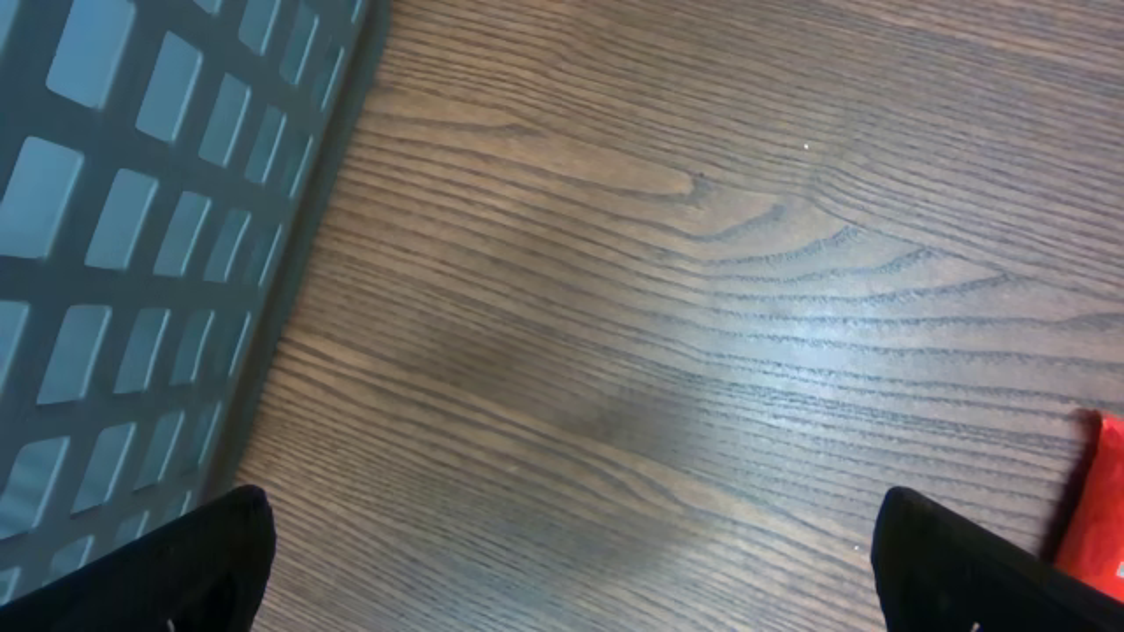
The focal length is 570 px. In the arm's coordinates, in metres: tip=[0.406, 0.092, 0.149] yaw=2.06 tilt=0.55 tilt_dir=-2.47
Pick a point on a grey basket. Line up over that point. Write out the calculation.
Grey basket: pixel (178, 120)
Spot straight below the gripper: (600, 423)
Offset right in the image ≈ -0.106 m
Offset up in the image ≈ 0.088 m
Image right, in the arm's axes = (cos(yaw), sin(yaw)) = (cos(2.06), sin(2.06)) = (-0.470, 0.883)
Image up, in the arm's axes = (-sin(yaw), cos(yaw)) = (-0.883, -0.470)
Move = offset right × image right + offset up × image up = -0.106 × (-0.470, 0.883) + 0.088 × (-0.883, -0.470) = (-0.028, -0.135) m
Goal = tip + move = (0.406, 0.092) + (-0.028, -0.135) = (0.378, -0.043) m
Distance to move = √((-0.028)² + (-0.135)²) = 0.138 m
Lined up before moving (within 0.02 m)? 0.138 ≥ 0.02, so no
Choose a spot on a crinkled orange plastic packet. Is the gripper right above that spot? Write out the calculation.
Crinkled orange plastic packet: pixel (1091, 555)
Spot straight below the gripper: (600, 423)
Offset right in the image ≈ 0.181 m
Offset up in the image ≈ -0.042 m
Image right, in the arm's axes = (cos(yaw), sin(yaw)) = (cos(2.06), sin(2.06)) = (-0.470, 0.883)
Image up, in the arm's axes = (-sin(yaw), cos(yaw)) = (-0.883, -0.470)
Move = offset right × image right + offset up × image up = 0.181 × (-0.470, 0.883) + (-0.042) × (-0.883, -0.470) = (-0.048, 0.180) m
Goal = tip + move = (0.406, 0.092) + (-0.048, 0.180) = (0.358, 0.272) m
Distance to move = √((-0.048)² + 0.180²) = 0.186 m
Lined up (within 0.02 m)? 0.186 ≥ 0.02, so no
